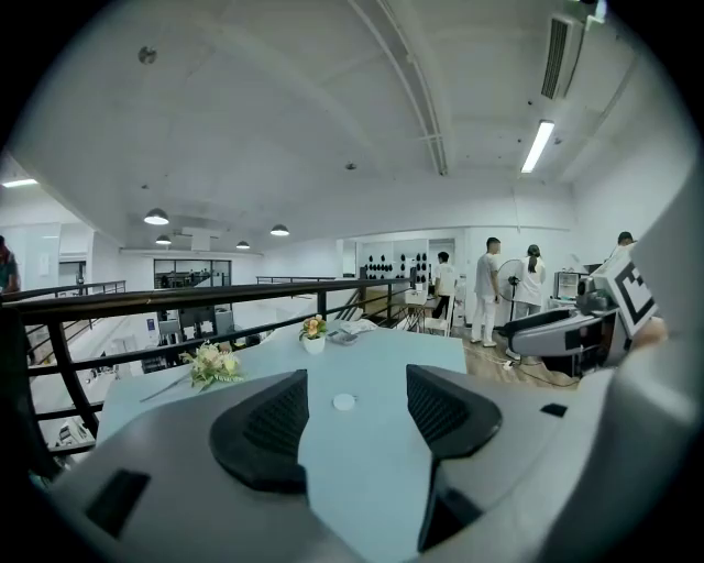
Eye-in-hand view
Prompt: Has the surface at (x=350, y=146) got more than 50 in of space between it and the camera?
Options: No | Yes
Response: Yes

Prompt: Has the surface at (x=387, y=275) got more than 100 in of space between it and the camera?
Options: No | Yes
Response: Yes

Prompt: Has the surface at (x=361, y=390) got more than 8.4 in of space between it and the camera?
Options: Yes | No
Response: Yes

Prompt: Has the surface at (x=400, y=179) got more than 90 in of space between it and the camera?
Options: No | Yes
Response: Yes

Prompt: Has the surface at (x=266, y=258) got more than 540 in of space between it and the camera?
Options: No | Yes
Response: No

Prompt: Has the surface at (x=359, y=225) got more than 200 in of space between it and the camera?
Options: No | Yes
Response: No

